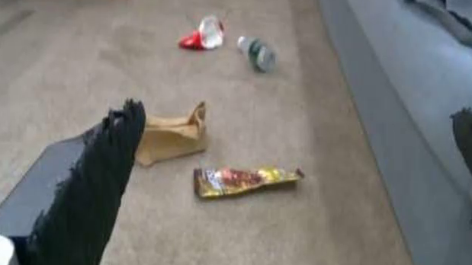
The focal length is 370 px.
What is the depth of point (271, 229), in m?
0.672
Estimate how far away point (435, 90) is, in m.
0.483
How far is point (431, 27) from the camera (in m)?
0.525
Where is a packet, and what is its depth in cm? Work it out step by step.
Pixel: (245, 180)
Endpoints: (194, 183), (294, 183)
Apparent size = 294 - 194 = 100 px
Actual size ~ 20.6 cm
Distance from the camera = focal length * actual size / apparent size = 370 * 20.6 / 100 = 76.2 cm
